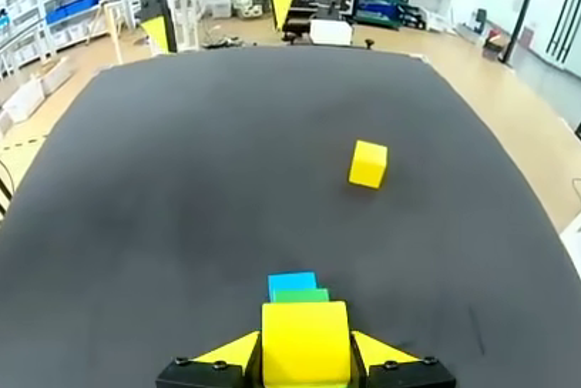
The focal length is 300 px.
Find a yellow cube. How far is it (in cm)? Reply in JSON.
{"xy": [369, 159], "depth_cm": 27.0}
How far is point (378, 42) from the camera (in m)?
2.748
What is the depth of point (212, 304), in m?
0.205
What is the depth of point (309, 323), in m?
0.102
